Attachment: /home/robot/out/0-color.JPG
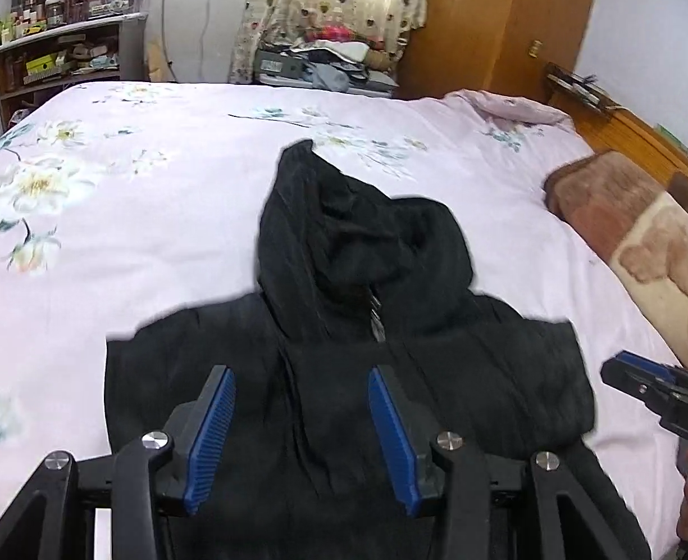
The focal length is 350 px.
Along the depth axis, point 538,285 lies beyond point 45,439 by 346 mm.
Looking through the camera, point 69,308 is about 270 mm away.
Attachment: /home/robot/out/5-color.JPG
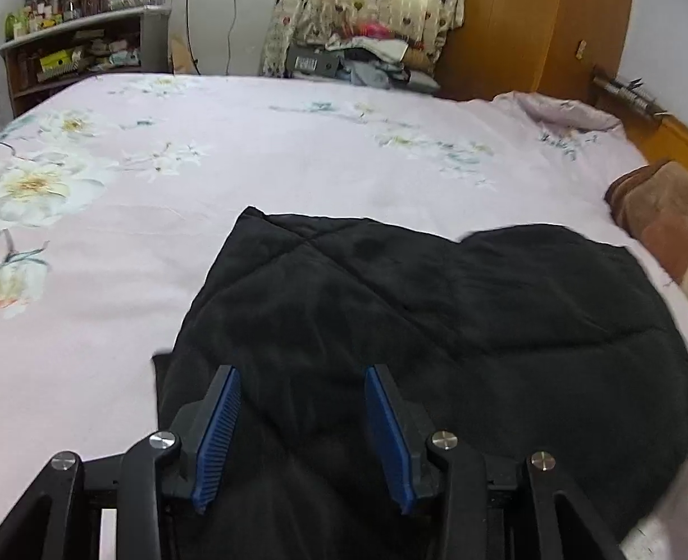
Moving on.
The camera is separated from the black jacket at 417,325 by 160 mm.
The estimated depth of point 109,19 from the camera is 792 mm.
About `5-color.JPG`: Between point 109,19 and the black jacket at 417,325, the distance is 1487 mm.
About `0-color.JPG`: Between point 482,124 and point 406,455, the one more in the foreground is point 406,455.
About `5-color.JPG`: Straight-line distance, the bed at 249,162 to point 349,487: 398 mm.
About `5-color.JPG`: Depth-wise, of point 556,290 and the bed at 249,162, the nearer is point 556,290.
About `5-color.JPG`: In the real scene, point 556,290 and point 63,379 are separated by 321 mm, point to point.
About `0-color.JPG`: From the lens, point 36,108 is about 965 mm away.
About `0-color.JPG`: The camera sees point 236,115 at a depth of 715 mm.
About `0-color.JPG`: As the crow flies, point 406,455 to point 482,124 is 1320 mm.
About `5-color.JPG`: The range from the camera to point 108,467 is 61 mm.
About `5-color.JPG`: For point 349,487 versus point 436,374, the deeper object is point 436,374.
